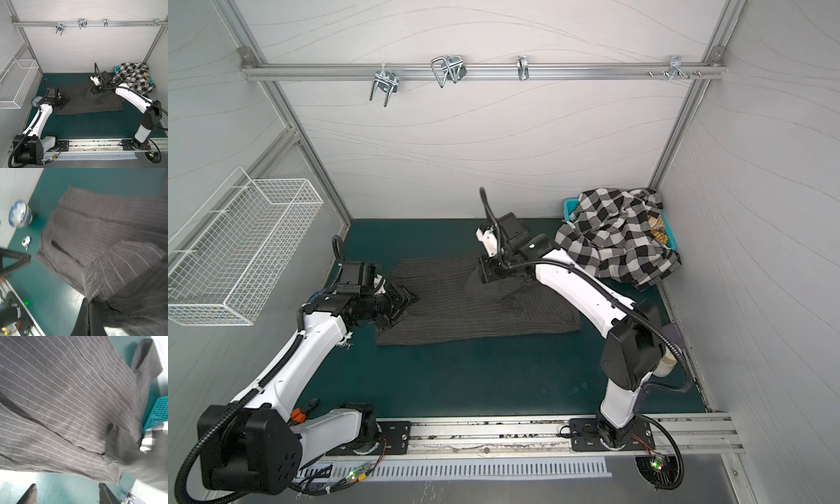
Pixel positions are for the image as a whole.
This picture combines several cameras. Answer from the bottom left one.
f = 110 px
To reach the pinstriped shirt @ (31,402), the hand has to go left.
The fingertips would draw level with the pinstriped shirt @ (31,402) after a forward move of 12 centimeters.
